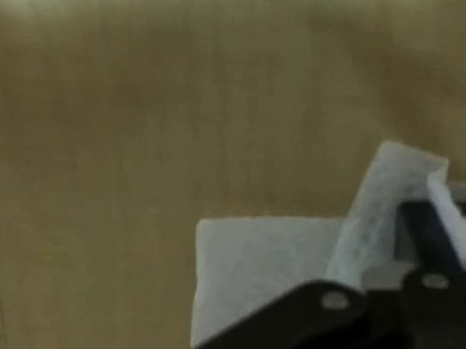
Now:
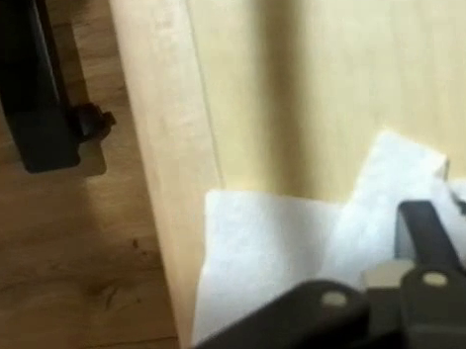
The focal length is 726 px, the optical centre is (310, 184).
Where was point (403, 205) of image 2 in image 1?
moved
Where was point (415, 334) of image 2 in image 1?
on the gripper
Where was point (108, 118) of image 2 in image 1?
out of view
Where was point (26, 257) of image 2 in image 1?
out of view
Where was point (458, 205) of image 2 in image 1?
moved
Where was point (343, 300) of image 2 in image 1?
on the gripper
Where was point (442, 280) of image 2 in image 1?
on the gripper
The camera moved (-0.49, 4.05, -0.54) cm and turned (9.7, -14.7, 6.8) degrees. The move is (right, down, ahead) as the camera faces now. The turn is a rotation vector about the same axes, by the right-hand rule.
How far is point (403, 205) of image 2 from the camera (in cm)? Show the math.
In image 1: it moved, so can't triangulate
Estimated depth ≈ 16.6 cm
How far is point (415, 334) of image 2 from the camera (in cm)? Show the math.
In image 1: it moves with the camera, so can't triangulate
Estimated depth ≈ 10.5 cm
